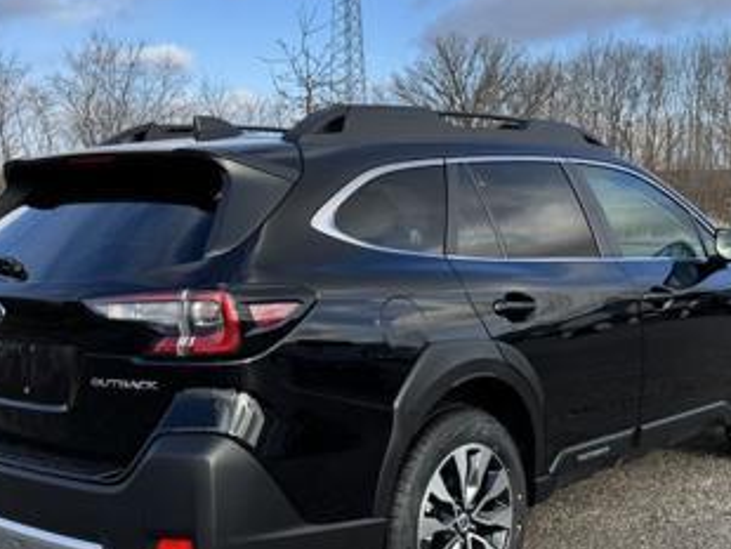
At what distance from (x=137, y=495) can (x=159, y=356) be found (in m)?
0.40

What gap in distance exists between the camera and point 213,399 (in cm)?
306

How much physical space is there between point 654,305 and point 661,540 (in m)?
1.03

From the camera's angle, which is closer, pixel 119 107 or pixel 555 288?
pixel 555 288

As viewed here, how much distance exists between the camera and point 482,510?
3.75m

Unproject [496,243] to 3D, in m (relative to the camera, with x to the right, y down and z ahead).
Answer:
(0.49, -0.11, 4.03)

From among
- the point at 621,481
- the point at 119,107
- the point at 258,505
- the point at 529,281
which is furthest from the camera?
the point at 119,107

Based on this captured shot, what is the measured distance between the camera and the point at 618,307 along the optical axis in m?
4.46

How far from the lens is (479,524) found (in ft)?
12.3

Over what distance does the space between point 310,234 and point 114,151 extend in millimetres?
741

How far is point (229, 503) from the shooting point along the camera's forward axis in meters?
3.04

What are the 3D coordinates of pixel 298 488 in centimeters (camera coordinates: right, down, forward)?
(-20, 64, 319)

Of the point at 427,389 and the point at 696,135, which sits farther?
the point at 696,135

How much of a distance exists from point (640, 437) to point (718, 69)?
4597 cm

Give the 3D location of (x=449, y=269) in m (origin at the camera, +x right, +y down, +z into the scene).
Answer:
(0.29, -0.02, 3.75)

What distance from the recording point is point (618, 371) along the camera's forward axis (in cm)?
446

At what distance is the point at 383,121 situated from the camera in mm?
3978

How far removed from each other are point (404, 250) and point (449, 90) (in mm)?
22117

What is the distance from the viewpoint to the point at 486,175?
13.7 feet

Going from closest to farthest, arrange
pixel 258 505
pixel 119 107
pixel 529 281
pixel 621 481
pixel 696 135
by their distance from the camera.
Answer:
pixel 258 505 → pixel 529 281 → pixel 621 481 → pixel 119 107 → pixel 696 135

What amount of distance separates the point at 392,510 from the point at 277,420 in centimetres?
56

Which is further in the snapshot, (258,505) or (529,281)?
(529,281)

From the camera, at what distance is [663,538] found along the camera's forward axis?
4653 mm
